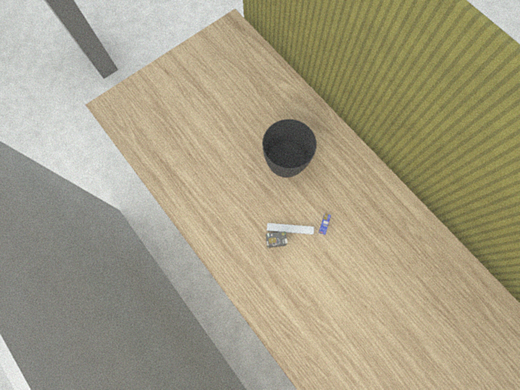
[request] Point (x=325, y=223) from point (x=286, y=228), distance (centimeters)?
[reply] 12.6
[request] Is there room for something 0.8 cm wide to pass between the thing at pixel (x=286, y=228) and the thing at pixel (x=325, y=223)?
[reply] Yes.
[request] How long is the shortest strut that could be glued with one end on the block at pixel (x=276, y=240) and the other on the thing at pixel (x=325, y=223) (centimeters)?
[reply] 11.0
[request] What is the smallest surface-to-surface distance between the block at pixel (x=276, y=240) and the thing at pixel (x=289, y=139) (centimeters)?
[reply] 18.1
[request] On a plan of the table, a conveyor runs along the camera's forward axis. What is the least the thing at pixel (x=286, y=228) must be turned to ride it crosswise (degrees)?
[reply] 5
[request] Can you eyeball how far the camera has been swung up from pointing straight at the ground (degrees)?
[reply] 16
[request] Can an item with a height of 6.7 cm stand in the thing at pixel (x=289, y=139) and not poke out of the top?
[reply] Yes.
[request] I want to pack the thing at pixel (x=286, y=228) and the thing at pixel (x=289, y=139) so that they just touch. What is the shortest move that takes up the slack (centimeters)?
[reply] 15.8
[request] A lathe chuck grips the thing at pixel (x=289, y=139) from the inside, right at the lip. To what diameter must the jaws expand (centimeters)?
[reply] 16.3
